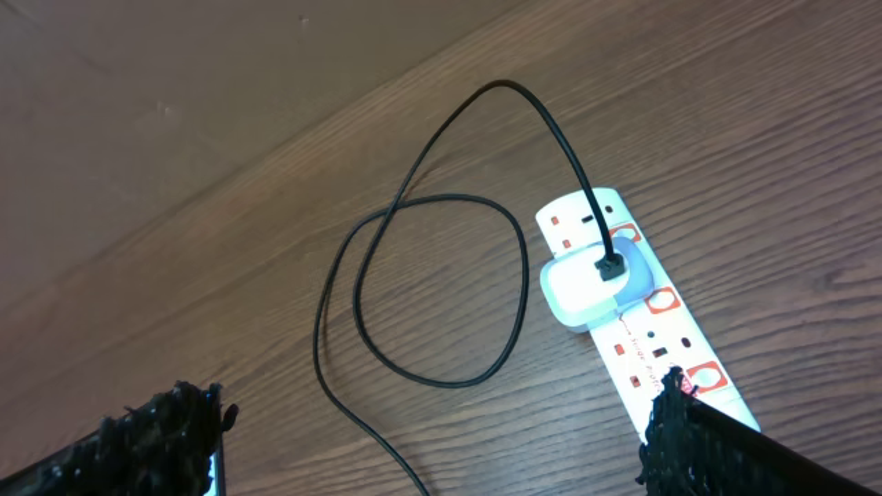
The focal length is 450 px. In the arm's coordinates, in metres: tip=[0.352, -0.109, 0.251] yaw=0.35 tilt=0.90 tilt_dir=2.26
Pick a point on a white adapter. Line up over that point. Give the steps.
White adapter: pixel (586, 281)
Where the gripper would land: (580, 427)
Offset right in the picture ≈ 0.021 m
Offset up in the picture ≈ 0.088 m
Picture right, in the arm's axes = (cos(yaw), sin(yaw)) = (cos(0.35), sin(0.35)) = (0.939, 0.343)
Picture up, in the arm's axes = (-sin(yaw), cos(yaw)) = (-0.343, 0.939)
Move = offset right · picture right + offset up · picture up = 0.021 · (0.939, 0.343) + 0.088 · (-0.343, 0.939) = (-0.010, 0.090) m
Goal = tip + move = (0.352, -0.109) + (-0.010, 0.090) = (0.342, -0.019) m
Length of the move = √((-0.010)² + 0.090²) = 0.091 m
Lined up before moving (within 0.02 m)? 0.091 ≥ 0.02, so no
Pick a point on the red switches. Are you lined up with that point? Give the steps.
Red switches: pixel (662, 299)
Where the gripper would land: (580, 427)
Offset right in the picture ≈ 0.066 m
Offset up in the picture ≈ 0.080 m
Picture right, in the arm's axes = (cos(yaw), sin(yaw)) = (cos(0.35), sin(0.35)) = (0.939, 0.343)
Picture up, in the arm's axes = (-sin(yaw), cos(yaw)) = (-0.343, 0.939)
Move = offset right · picture right + offset up · picture up = 0.066 · (0.939, 0.343) + 0.080 · (-0.343, 0.939) = (0.035, 0.098) m
Goal = tip + move = (0.352, -0.109) + (0.035, 0.098) = (0.387, -0.011) m
Length of the move = √(0.035² + 0.098²) = 0.104 m
Lined up (within 0.02 m)? 0.104 ≥ 0.02, so no
